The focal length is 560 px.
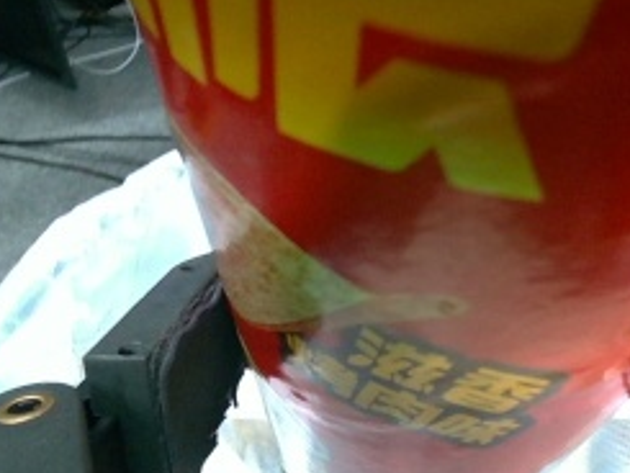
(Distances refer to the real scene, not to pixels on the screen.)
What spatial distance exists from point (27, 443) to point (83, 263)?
0.155 meters

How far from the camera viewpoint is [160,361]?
0.076 m

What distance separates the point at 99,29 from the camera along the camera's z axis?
201.7 cm

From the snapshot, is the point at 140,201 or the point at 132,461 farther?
the point at 140,201

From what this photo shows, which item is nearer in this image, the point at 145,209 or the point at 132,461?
the point at 132,461

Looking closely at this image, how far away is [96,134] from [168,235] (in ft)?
5.029

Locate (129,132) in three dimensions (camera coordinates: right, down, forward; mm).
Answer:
(-510, -290, 1654)

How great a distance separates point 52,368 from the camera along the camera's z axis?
189 mm

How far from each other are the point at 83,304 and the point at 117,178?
1393 millimetres

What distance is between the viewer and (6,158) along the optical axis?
1552 mm

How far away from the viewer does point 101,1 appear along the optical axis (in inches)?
78.28

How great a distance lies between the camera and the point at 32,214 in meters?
1.414

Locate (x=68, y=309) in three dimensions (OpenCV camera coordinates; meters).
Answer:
(-0.083, 0.025, 0.200)

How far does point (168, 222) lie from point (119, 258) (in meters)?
0.024

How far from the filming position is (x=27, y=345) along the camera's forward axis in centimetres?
18.5

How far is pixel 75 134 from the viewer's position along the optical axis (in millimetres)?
1642

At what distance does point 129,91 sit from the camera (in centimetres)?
178.6

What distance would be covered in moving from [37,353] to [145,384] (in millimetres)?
131

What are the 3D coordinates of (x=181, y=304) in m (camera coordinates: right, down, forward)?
(-0.020, 0.010, 0.086)
